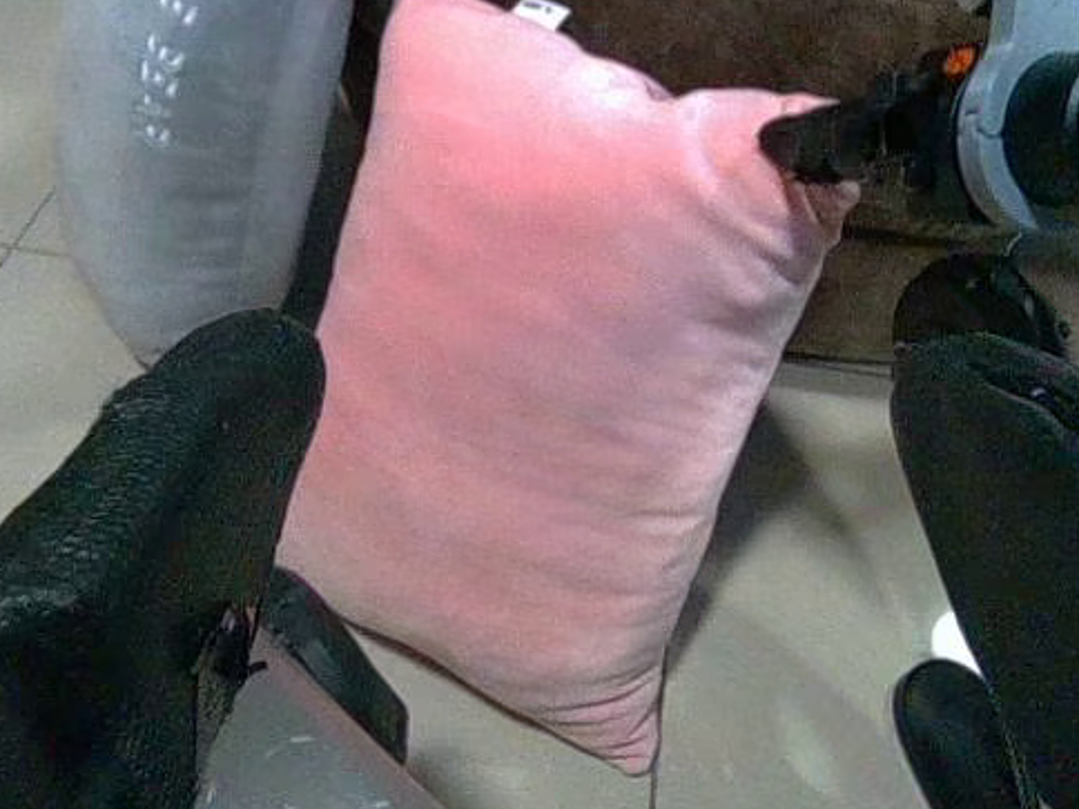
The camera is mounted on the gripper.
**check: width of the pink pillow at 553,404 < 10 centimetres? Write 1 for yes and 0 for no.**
0

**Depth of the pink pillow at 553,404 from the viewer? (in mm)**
Roughly 445 millimetres from the viewpoint.

